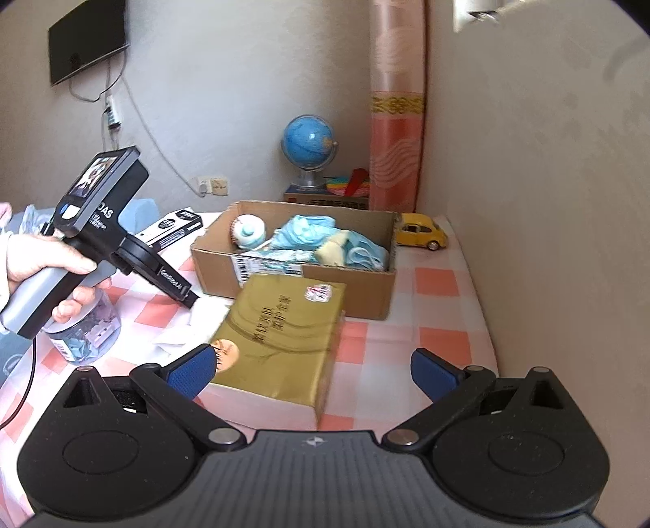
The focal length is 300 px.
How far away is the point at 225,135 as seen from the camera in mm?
1229

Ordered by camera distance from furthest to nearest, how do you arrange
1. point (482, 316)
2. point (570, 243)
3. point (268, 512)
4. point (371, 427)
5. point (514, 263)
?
point (482, 316), point (514, 263), point (371, 427), point (570, 243), point (268, 512)

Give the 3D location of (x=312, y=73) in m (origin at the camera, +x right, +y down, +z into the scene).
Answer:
(-0.017, -0.825, 1.019)

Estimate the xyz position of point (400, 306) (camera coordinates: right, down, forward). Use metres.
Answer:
(0.095, 0.032, 0.334)

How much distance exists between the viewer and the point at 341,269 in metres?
0.28

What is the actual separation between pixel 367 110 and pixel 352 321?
106.9 cm

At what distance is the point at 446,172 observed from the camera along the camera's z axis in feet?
1.78

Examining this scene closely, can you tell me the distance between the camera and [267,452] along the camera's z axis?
51 millimetres

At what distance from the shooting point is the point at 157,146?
1285mm

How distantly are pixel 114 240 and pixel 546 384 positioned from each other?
27.3 cm

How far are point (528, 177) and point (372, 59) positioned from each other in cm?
65.9

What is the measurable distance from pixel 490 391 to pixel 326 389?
6.75 inches

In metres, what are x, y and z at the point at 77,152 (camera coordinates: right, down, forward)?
(-1.493, -0.789, 1.319)

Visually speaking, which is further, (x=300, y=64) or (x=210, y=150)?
(x=210, y=150)

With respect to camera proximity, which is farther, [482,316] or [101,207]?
[482,316]

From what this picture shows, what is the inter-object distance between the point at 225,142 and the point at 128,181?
3.999 feet

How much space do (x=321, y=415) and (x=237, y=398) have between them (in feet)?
0.24

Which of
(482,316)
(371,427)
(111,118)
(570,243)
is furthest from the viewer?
(111,118)

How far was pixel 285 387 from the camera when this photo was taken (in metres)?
0.19

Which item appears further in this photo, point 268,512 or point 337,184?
point 337,184

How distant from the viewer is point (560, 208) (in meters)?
0.18

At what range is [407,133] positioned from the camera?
29.78 inches

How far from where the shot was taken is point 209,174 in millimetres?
1359
